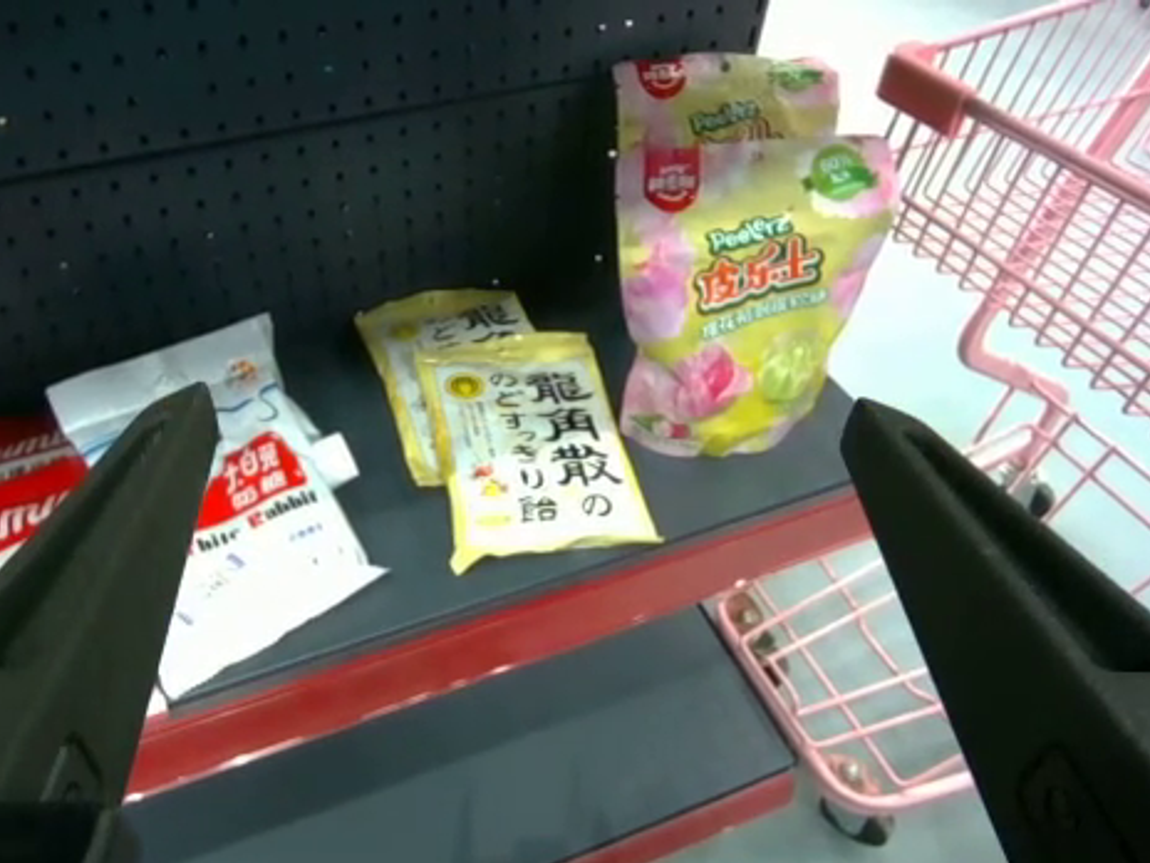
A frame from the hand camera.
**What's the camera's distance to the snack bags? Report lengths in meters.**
0.528 m.

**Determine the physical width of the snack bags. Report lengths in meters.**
0.121 m.

